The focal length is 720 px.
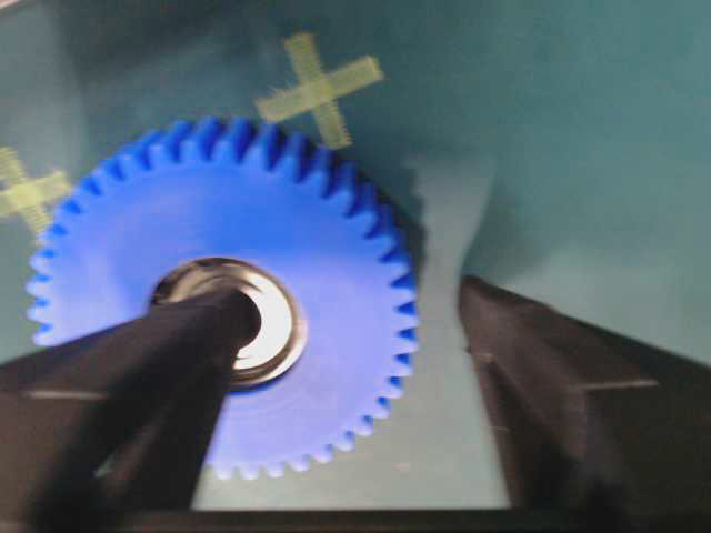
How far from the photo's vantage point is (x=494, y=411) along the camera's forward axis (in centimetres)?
13.0

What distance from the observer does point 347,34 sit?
5.89 inches

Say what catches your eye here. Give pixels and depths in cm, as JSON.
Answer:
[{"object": "gear", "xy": [347, 300], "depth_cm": 15.6}]

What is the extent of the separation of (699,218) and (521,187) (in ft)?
0.140

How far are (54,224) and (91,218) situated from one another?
1.0 cm

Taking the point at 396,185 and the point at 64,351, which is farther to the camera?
the point at 396,185

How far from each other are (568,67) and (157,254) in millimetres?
95

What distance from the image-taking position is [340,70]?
0.153 meters

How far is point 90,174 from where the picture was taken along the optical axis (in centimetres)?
15.1

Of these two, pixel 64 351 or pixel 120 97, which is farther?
pixel 120 97

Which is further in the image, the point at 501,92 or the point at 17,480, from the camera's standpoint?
the point at 501,92

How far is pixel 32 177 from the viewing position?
164 millimetres

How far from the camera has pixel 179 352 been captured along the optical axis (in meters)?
0.119

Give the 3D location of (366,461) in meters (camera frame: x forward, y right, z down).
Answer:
(0.199, 0.004, 0.051)

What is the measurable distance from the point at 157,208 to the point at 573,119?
0.091 metres

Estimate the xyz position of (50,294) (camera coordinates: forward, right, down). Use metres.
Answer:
(0.156, -0.065, 0.004)

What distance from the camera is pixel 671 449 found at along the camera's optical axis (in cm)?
7.8

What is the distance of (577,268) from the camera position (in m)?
0.173
